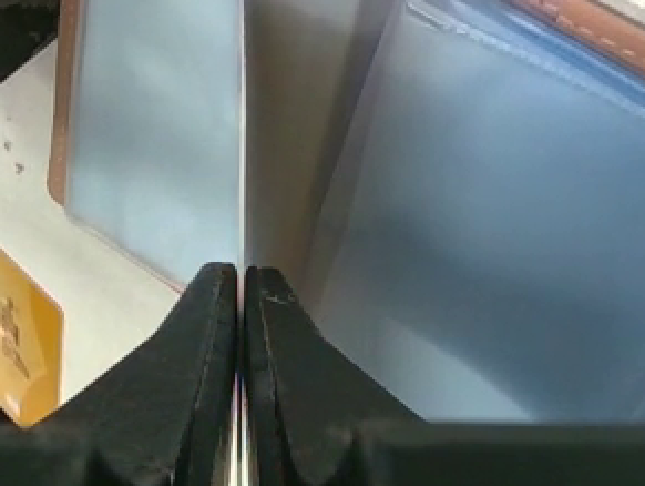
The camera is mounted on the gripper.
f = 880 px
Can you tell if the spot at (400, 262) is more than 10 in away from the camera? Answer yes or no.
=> No.
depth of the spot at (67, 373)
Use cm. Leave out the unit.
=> 28.0
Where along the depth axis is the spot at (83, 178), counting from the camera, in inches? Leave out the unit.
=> 8.5
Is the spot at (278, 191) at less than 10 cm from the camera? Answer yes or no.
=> No.
